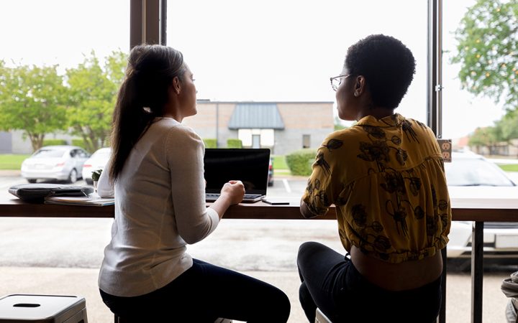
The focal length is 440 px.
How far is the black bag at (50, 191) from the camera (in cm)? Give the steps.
Edges: (8, 192), (92, 192)
True size ≈ 34.1 cm
Size in the image = 92 − 8 = 84 px
Distance = focal length × true size / size in the image = 440 × 34.1 / 84 = 178.6 cm
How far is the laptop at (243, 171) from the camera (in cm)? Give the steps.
Edges: (203, 174), (268, 174)
True size ≈ 28.4 cm
Size in the image = 268 − 203 = 65 px
Distance = focal length × true size / size in the image = 440 × 28.4 / 65 = 192.2 cm
